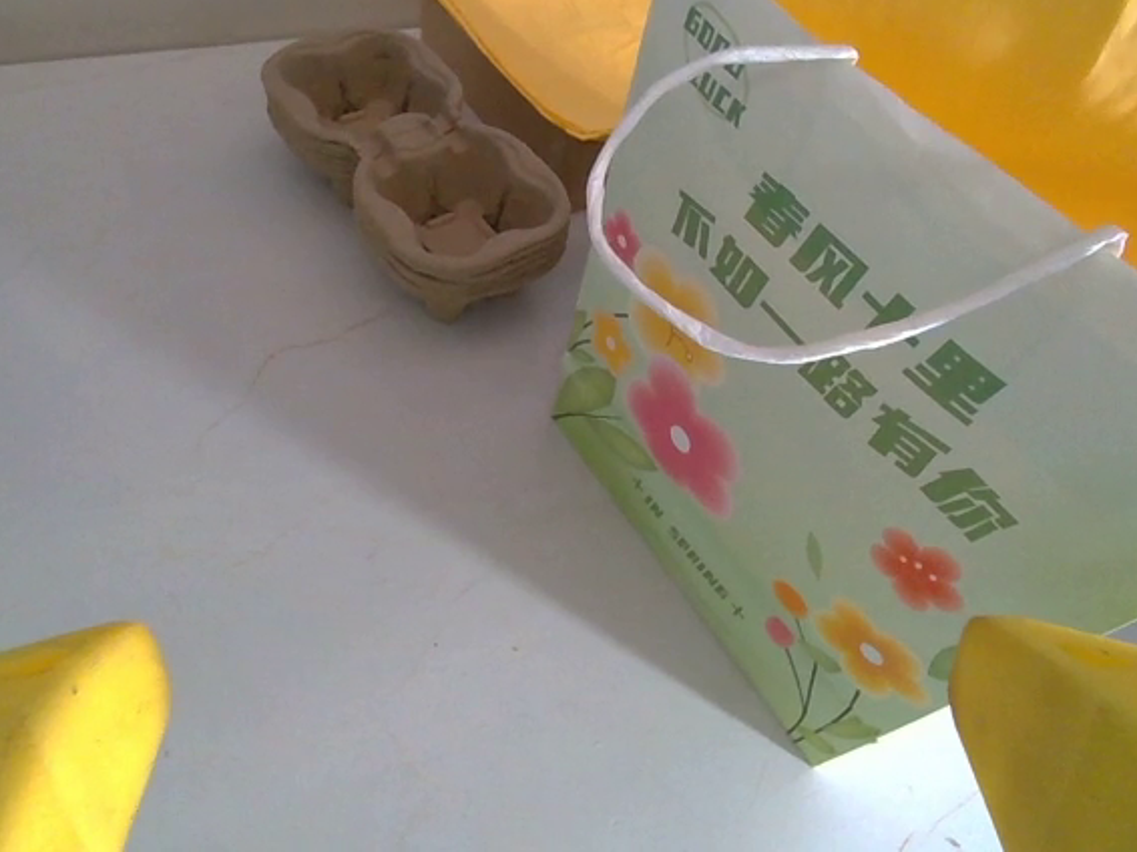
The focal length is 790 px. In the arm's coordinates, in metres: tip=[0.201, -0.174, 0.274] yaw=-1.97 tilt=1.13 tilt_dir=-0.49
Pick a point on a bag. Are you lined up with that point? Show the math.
Bag: at (878, 400)
Where the gripper would land if lowered straight down: below the picture
Gap right in the picture ≈ 0.105 m
Gap up in the picture ≈ 0.100 m
Picture right, in the arm's axes = (cos(yaw), sin(yaw)) = (cos(-1.97), sin(-1.97)) = (-0.389, -0.921)
Picture up, in the arm's axes = (-sin(yaw), cos(yaw)) = (0.921, -0.389)
Move = gap right * picture right + gap up * picture up = 0.105 * (-0.389, -0.921) + 0.100 * (0.921, -0.389) = (0.051, -0.136) m
Target = tip + move = (0.201, -0.174) + (0.051, -0.136) = (0.252, -0.310) m
Length of the move = sqrt(0.051^2 + (-0.136)^2) = 0.145 m
Lined up (within 0.02 m)? 0.145 >= 0.02, so no
